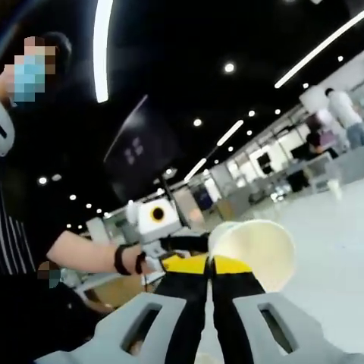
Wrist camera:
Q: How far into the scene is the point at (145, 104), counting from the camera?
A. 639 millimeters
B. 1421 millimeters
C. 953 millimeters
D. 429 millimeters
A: A
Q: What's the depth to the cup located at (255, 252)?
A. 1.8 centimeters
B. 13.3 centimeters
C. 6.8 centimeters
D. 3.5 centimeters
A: B
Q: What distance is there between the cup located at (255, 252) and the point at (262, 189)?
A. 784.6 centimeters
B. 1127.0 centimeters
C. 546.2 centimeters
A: C
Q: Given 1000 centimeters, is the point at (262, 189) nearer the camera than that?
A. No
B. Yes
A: B
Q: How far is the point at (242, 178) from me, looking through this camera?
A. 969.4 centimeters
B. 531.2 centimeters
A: B
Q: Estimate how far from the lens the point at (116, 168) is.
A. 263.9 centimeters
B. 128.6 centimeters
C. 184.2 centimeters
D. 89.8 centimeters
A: D
